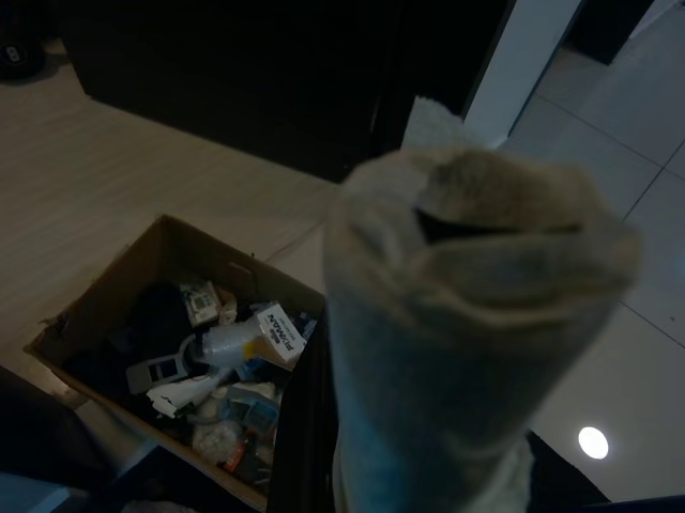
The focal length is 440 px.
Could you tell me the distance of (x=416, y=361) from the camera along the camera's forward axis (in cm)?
7.9

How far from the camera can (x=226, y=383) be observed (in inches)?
26.39

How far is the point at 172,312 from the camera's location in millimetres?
732

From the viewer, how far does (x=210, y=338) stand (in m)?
0.64

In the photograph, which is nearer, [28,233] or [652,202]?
[28,233]

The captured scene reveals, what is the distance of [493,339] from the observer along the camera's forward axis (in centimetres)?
7.6

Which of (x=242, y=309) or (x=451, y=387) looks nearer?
(x=451, y=387)

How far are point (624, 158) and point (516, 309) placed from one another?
1.28 m

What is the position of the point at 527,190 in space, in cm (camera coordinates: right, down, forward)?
(3.0, -1.1, 7.3)

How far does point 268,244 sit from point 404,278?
83.0cm

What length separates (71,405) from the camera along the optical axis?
0.69 metres

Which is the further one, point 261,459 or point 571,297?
point 261,459

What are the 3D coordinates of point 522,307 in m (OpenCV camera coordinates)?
(0.032, 0.010, 0.079)

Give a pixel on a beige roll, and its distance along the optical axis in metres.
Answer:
(471, 322), 0.076 metres

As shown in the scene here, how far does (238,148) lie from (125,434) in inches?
24.79

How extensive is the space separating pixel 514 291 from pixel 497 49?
2.306 ft

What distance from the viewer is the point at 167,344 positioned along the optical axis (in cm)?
69.5

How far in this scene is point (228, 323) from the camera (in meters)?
0.73
